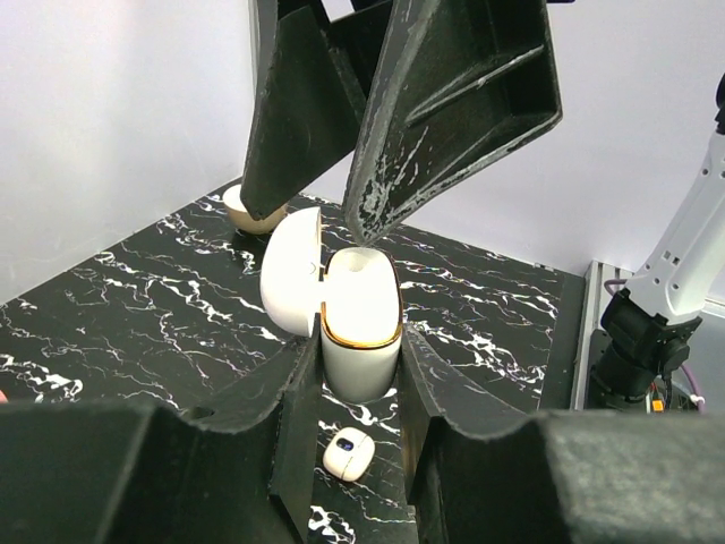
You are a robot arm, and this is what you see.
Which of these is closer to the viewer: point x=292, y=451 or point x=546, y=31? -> Point x=292, y=451.
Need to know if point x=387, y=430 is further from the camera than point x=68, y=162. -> No.
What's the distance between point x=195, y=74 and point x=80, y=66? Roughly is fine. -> 8 in.
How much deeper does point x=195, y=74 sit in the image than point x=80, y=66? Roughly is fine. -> 7 in.
